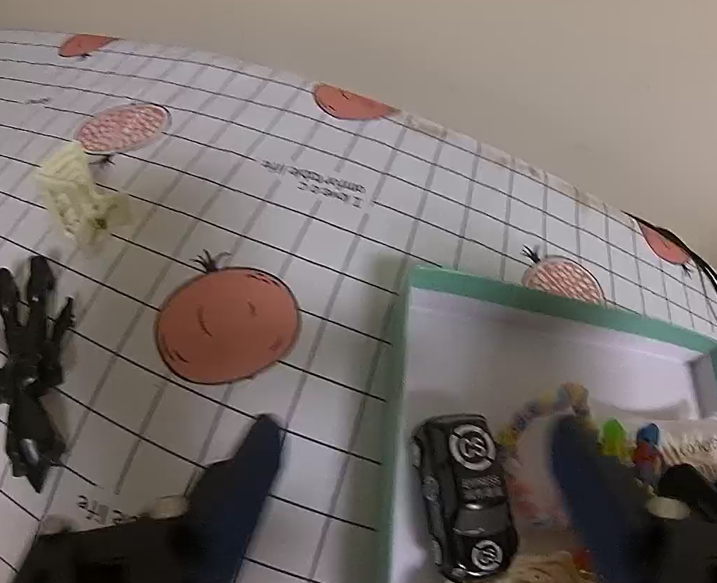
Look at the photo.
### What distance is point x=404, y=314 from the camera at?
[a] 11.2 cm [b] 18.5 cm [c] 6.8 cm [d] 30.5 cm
[b]

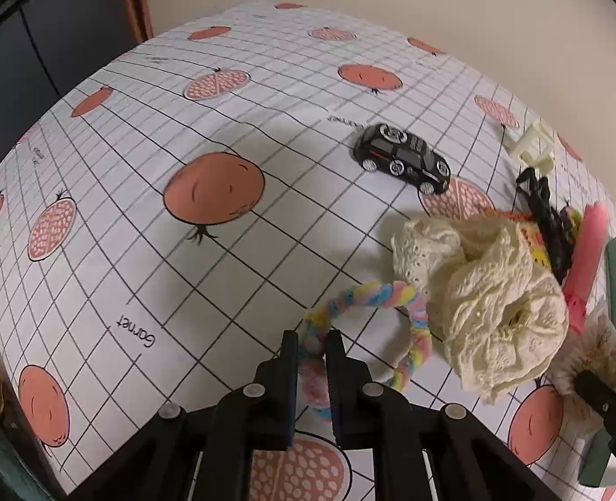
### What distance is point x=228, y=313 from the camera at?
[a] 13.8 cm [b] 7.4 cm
[a]

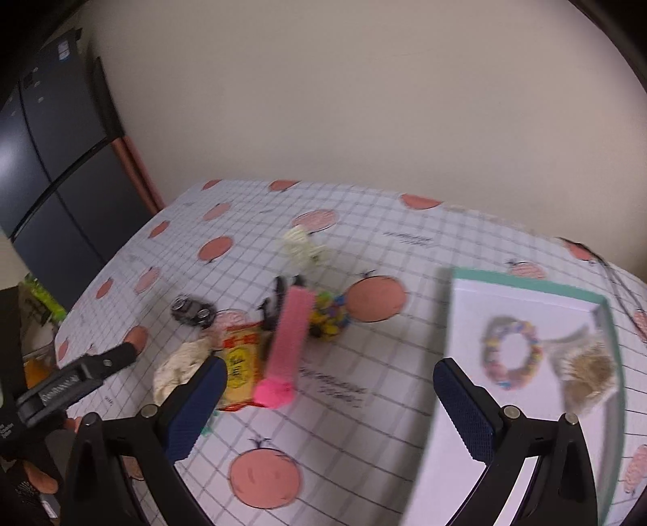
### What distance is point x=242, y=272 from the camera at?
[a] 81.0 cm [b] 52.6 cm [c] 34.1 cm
[c]

